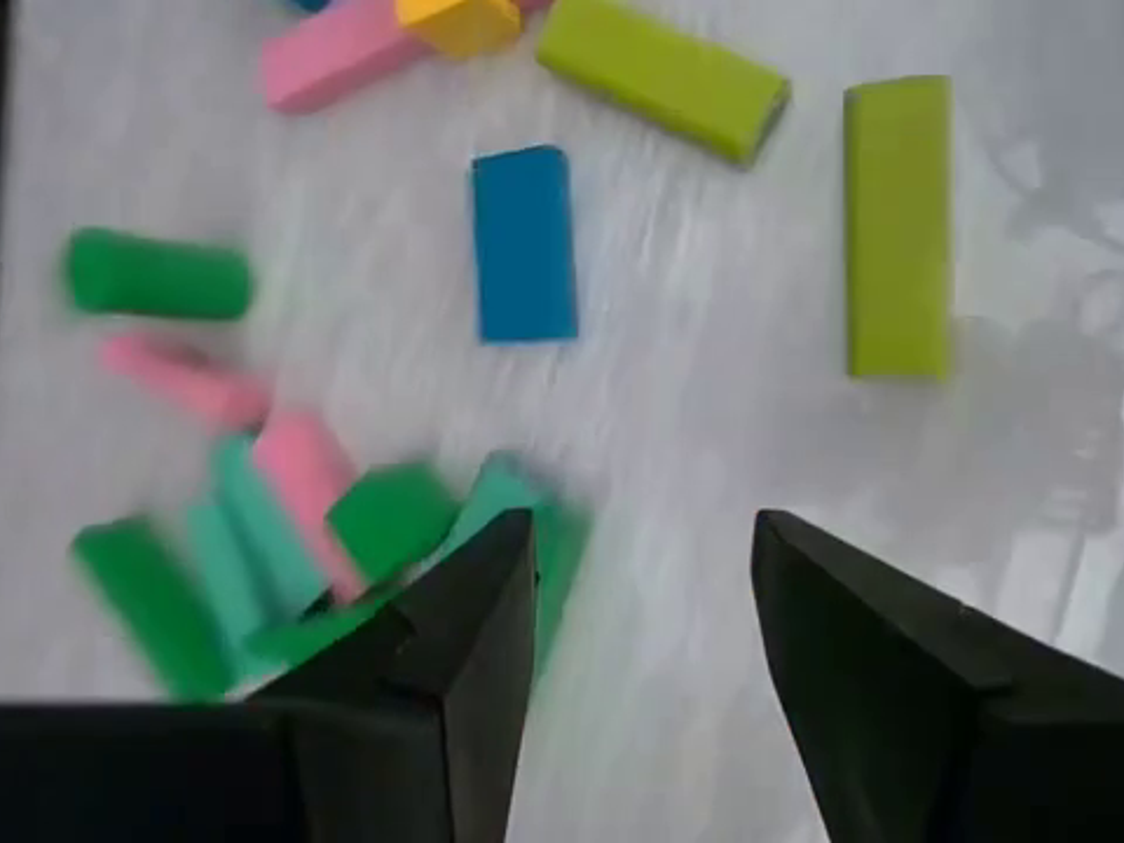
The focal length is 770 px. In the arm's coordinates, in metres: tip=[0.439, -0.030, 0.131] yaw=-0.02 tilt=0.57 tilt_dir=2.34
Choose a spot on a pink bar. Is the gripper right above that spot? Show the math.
Pink bar: at (221, 396)
Spot straight below the gripper: (778, 498)
Error right in the image ~ -0.206 m
Error up in the image ~ 0.034 m
Image right, in the arm's axes = (cos(yaw), sin(yaw)) = (cos(-0.02), sin(-0.02)) = (1.000, -0.020)
Image up, in the arm's axes = (-sin(yaw), cos(yaw)) = (0.020, 1.000)
Move = error right * image right + error up * image up = -0.206 * (1.000, -0.020) + 0.034 * (0.020, 1.000) = (-0.205, 0.038) m
Goal = tip + move = (0.439, -0.030) + (-0.205, 0.038) = (0.234, 0.008) m
Distance to move = sqrt((-0.205)**2 + 0.038**2) = 0.208 m
Lined up (within 0.02 m)? 0.208 >= 0.02, so no
